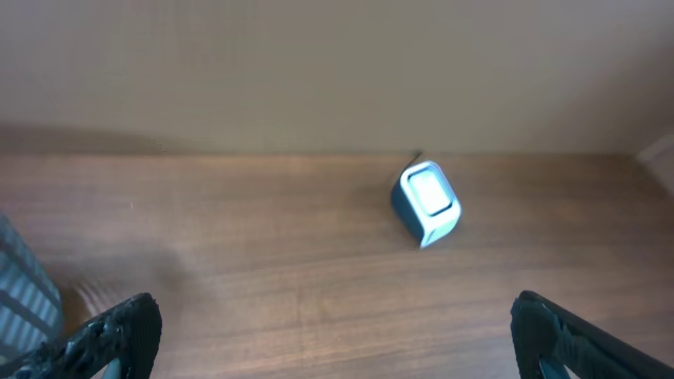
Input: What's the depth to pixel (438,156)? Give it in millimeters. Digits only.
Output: 748
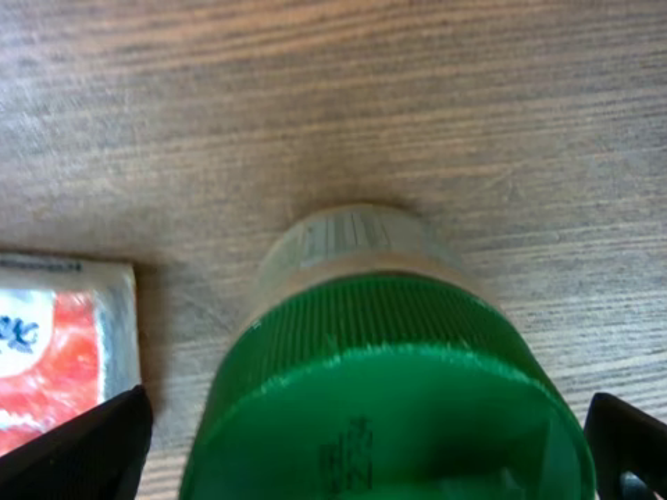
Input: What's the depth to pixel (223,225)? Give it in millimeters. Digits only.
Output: 141
